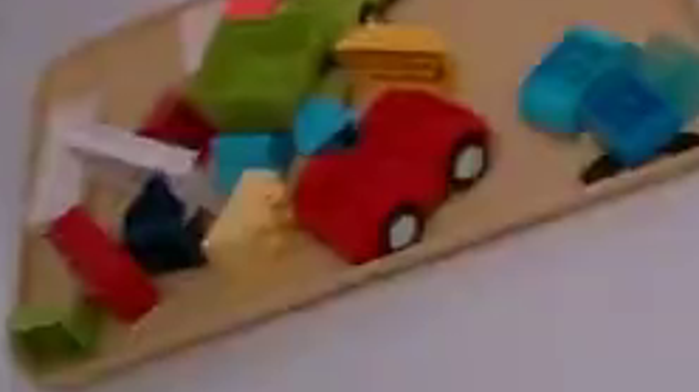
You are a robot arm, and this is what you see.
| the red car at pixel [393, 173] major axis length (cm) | 9.2 |
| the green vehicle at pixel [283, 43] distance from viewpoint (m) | 0.605 |
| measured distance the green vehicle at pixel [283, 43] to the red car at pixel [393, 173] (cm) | 12.1 |
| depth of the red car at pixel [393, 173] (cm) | 51.8 |
